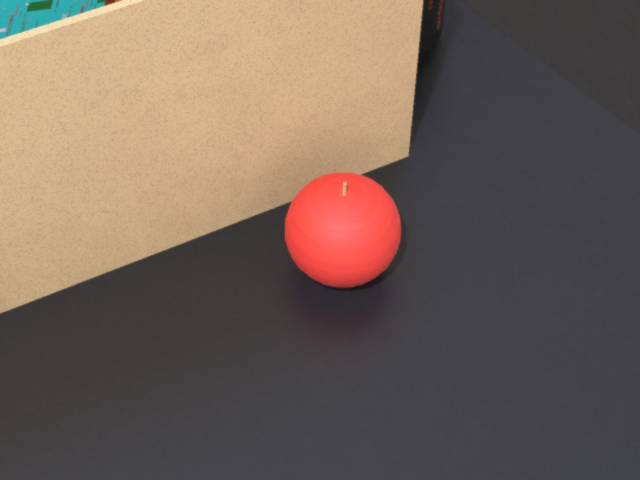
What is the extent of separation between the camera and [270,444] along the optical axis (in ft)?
2.743

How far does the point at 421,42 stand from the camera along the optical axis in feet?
3.442

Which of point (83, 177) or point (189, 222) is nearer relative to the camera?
point (83, 177)

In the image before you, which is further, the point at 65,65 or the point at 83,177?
the point at 83,177

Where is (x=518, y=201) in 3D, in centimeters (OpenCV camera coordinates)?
(14.2, -2.8, 96.8)

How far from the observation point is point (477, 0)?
2.122 metres

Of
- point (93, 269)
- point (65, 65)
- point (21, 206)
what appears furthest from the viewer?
point (93, 269)

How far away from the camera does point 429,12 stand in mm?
1030

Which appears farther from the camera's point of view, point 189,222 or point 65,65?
point 189,222

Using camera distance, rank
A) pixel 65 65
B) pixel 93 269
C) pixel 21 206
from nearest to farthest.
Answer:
pixel 65 65
pixel 21 206
pixel 93 269

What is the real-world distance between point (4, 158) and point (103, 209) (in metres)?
0.092

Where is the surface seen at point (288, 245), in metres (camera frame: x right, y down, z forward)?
(-0.021, 0.004, 0.893)

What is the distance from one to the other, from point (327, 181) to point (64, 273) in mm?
186

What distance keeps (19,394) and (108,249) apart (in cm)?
11.4

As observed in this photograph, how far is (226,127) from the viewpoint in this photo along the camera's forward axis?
877mm

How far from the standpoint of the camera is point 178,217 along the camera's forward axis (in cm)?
91.7

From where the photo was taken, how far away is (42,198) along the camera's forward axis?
2.757 ft

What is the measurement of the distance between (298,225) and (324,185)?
31mm

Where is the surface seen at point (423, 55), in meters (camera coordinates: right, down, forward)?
(0.082, -0.145, 1.066)

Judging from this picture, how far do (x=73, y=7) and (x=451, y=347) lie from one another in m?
0.350

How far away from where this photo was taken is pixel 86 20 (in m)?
0.757

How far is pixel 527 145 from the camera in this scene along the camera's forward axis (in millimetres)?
1004

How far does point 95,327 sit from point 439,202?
0.259 metres
